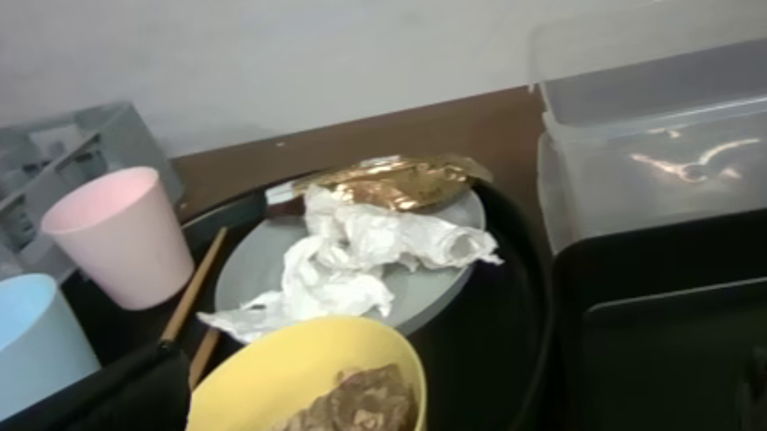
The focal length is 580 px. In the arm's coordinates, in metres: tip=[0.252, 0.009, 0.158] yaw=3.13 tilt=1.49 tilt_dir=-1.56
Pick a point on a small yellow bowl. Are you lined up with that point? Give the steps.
Small yellow bowl: pixel (277, 375)
Going straight down, the gripper lands: below the image
Gap right in the image ≈ -0.128 m
Gap up in the image ≈ 0.135 m
Image right, in the arm's axes = (cos(yaw), sin(yaw)) = (cos(3.13), sin(3.13)) = (-1.000, 0.012)
Image up, in the arm's axes = (-sin(yaw), cos(yaw)) = (-0.012, -1.000)
Move = gap right * image right + gap up * image up = -0.128 * (-1.000, 0.012) + 0.135 * (-0.012, -1.000) = (0.126, -0.137) m
Goal = tip + move = (0.252, 0.009) + (0.126, -0.137) = (0.378, -0.128) m
Distance to move = sqrt(0.126^2 + (-0.137)^2) = 0.186 m
Lined up (within 0.02 m)? 0.186 >= 0.02, so no
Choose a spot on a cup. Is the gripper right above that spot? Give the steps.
Cup: pixel (112, 226)
Going straight down, the gripper lands: below the image
Gap right in the image ≈ -0.257 m
Gap up in the image ≈ 0.239 m
Image right, in the arm's axes = (cos(yaw), sin(yaw)) = (cos(3.13), sin(3.13)) = (-1.000, 0.012)
Image up, in the arm's axes = (-sin(yaw), cos(yaw)) = (-0.012, -1.000)
Move = gap right * image right + gap up * image up = -0.257 * (-1.000, 0.012) + 0.239 * (-0.012, -1.000) = (0.254, -0.242) m
Goal = tip + move = (0.252, 0.009) + (0.254, -0.242) = (0.506, -0.233) m
Distance to move = sqrt(0.254^2 + (-0.242)^2) = 0.351 m
Lined up (within 0.02 m)? 0.351 >= 0.02, so no
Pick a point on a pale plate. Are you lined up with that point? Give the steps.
Pale plate: pixel (423, 288)
Going straight down, the gripper lands: below the image
Gap right in the image ≈ -0.062 m
Gap up in the image ≈ 0.210 m
Image right, in the arm's axes = (cos(yaw), sin(yaw)) = (cos(3.13), sin(3.13)) = (-1.000, 0.012)
Image up, in the arm's axes = (-sin(yaw), cos(yaw)) = (-0.012, -1.000)
Move = gap right * image right + gap up * image up = -0.062 * (-1.000, 0.012) + 0.210 * (-0.012, -1.000) = (0.059, -0.211) m
Goal = tip + move = (0.252, 0.009) + (0.059, -0.211) = (0.311, -0.202) m
Distance to move = sqrt(0.059^2 + (-0.211)^2) = 0.219 m
Lined up (within 0.02 m)? 0.219 >= 0.02, so no
